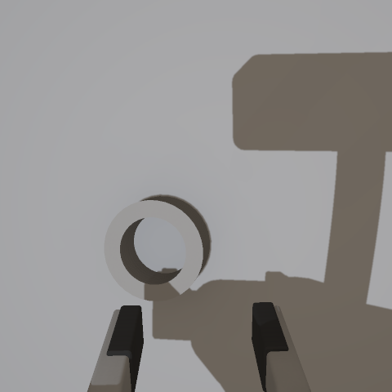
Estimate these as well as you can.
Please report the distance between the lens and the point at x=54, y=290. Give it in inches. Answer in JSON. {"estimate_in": 8.8}
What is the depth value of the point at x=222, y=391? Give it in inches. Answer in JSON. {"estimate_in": 8.2}
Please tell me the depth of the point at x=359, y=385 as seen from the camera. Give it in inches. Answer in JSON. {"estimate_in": 7.7}
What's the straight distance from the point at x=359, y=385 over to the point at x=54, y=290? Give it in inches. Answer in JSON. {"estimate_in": 6.5}
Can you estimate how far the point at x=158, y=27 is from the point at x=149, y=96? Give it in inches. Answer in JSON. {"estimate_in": 1.3}
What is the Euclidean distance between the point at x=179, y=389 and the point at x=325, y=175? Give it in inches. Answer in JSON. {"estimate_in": 5.3}
